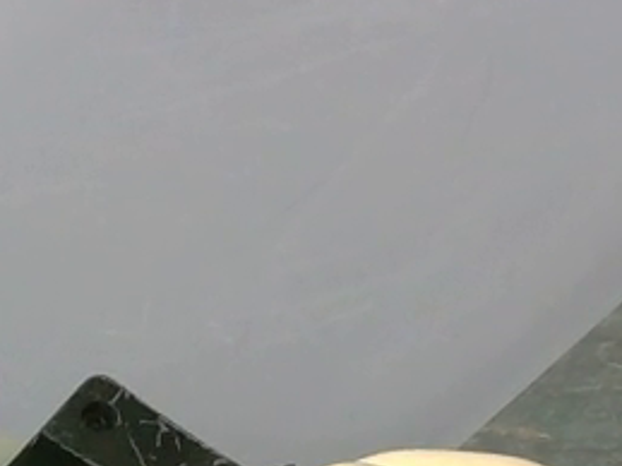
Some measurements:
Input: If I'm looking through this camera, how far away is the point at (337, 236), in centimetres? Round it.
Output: around 73 cm
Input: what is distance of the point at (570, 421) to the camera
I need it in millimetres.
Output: around 637 mm
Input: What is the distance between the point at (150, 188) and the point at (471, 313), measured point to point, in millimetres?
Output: around 283 mm
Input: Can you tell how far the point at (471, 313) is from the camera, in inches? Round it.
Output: around 31 in
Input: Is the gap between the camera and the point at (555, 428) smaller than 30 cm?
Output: no
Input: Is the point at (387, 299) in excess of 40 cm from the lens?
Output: yes
